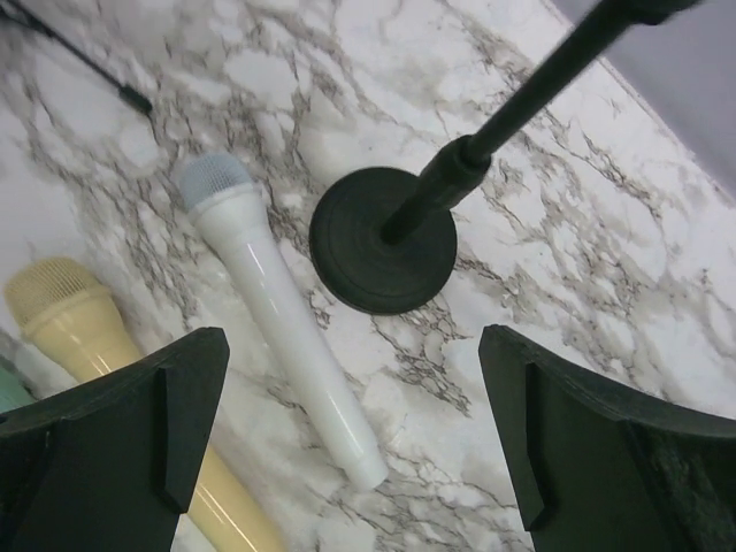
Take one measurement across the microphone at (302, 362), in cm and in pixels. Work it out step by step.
Physical size ~ 23.1 cm
Edges: (200, 157), (366, 489)
Size in pixels = sqrt((366 - 200)**2 + (489 - 157)**2) = 371 px
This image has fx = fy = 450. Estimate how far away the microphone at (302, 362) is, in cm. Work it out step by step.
Depth = focal length * physical size / size in pixels = 450 * 23.1 / 371 = 28.0 cm
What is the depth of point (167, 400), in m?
0.105
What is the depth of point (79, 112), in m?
0.303
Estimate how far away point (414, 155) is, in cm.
35.5
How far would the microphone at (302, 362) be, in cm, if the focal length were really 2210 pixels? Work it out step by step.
Depth = focal length * physical size / size in pixels = 2210 * 23.1 / 371 = 137.6 cm
